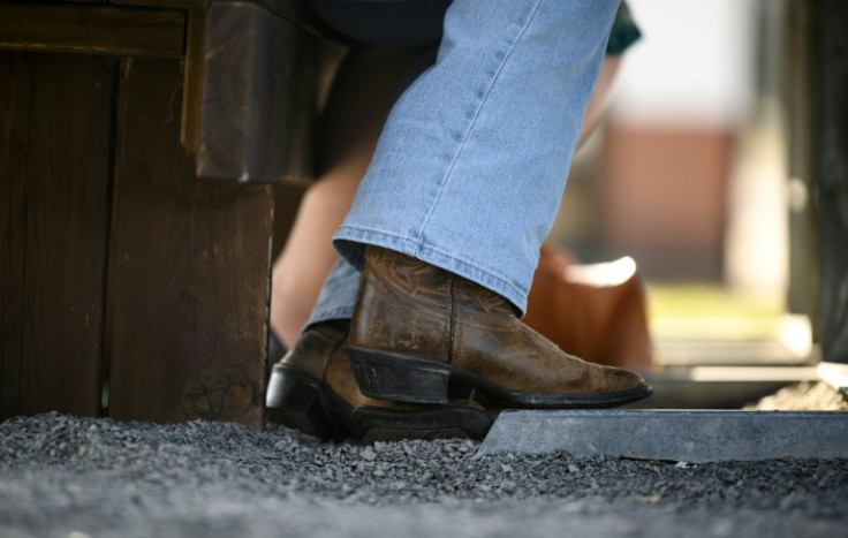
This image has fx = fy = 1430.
Measure longest side of the brown leather cowboy boot at (463,343). In metres, please. -> Approx. 0.29 meters
I'm curious how wide the brown leather cowboy boot at (463,343) is. In metres, please. -> Approx. 0.11 meters
At what distance from the camera does the brown leather cowboy boot at (463,343) appear? In metres, please. -> Approx. 1.37 meters
What is the direct line distance between the metal threshold strip at (673,433) and the brown leather cowboy boot at (463,343)? In metres, please. -> Approx. 0.22 meters
